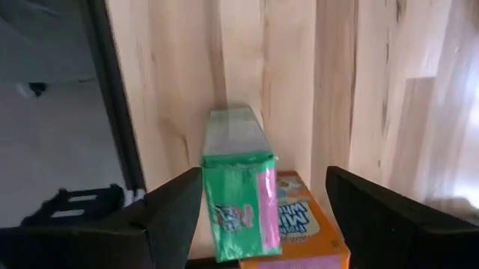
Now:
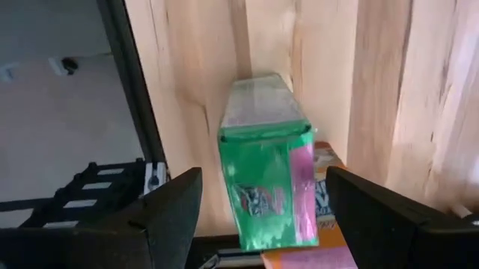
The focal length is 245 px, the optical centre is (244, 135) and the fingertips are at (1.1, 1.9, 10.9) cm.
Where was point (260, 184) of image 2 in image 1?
[233, 204]
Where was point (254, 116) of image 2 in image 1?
[229, 146]
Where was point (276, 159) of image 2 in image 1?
[247, 182]
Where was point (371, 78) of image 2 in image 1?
[328, 117]
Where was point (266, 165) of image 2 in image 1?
[239, 187]
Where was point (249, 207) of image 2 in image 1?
[223, 223]
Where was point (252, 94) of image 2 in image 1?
[227, 126]
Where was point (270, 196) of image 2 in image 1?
[241, 213]
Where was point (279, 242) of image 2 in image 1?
[248, 252]
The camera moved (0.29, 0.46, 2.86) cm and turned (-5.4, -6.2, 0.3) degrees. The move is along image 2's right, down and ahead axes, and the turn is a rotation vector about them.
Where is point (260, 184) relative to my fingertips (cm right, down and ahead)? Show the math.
In image 1: (233, 204)
Lens distortion: small
With the camera's turn undone = (233, 204) rotated by (5.4, 6.2, -0.3) degrees = (260, 180)
Parallax in y = 180 - 184 = -4 px, too small to triangulate
Depth by eye ≈ 11.3 cm
Right of the camera = (x - centre x) × depth / focal length = (260 - 244) × 11.3 / 245 = 0.7 cm
Down from the camera = (y - centre y) × depth / focal length = (184 - 135) × 11.3 / 245 = 2.3 cm
From the fingertips = (right, down, depth) - fingertips = (0.7, 2.3, 11.3) - (1.1, 1.9, 10.9) = (-0.4, 0.4, 0.4) cm
Between the fingers? yes
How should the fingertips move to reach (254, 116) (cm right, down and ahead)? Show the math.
In image 1: (229, 146)
Lens distortion: small
With the camera's turn undone = (229, 146) rotated by (5.4, 6.2, -0.3) degrees = (256, 123)
Parallax in y = 123 - 116 = 7 px, too small to triangulate
Depth by eye ≈ 12.4 cm
Right of the camera = (x - centre x) × depth / focal length = (254 - 244) × 12.4 / 245 = 0.5 cm
Down from the camera = (y - centre y) × depth / focal length = (116 - 135) × 12.4 / 245 = -1.0 cm
From the fingertips = (right, down, depth) - fingertips = (0.5, -1.0, 12.4) - (1.1, 1.9, 10.9) = (-0.6, -2.9, 1.5) cm
Between the fingers? no
